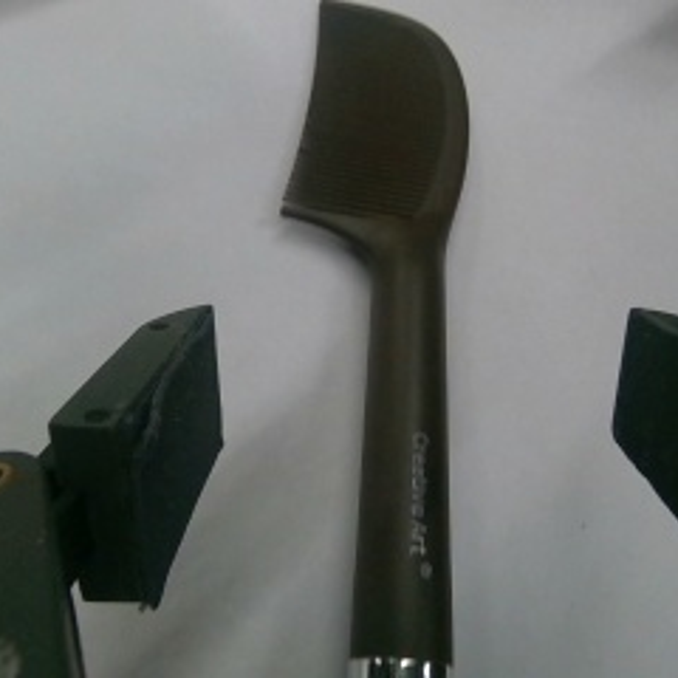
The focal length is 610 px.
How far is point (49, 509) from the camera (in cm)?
6.0
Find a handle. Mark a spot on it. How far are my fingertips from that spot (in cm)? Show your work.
Where the fingertips would meet: at (411, 374), depth ~ 11.2 cm
Handle: at (402, 560), depth ~ 11.3 cm
Ahead = object depth - fingertip depth = 11.3 - 11.2 = 0.1 cm
Right of the fingertips ~ -0.2 cm
Down from the fingertips ~ 3.5 cm
Total distance = sqrt(ahead**2 + right**2 + down**2) = sqrt(0.1**2 + (-0.2)**2 + 3.5**2) = 3.5 cm
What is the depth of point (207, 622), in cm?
12.0
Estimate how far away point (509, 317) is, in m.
0.175
